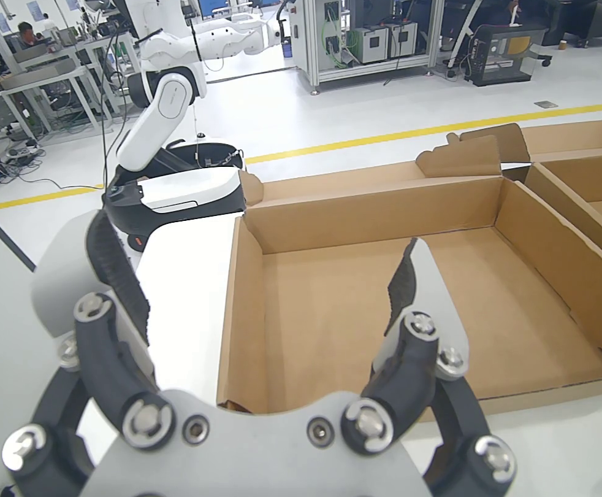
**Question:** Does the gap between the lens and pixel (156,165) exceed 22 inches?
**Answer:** Yes.

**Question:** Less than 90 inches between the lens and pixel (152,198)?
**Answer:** Yes.

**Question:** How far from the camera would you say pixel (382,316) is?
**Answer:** About 12.1 inches.

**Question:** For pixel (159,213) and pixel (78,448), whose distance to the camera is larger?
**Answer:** Pixel (159,213).

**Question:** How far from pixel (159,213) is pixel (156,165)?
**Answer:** About 11.0 inches.

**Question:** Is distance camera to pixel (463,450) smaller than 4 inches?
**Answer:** Yes.

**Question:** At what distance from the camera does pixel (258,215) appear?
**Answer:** About 14.2 inches.

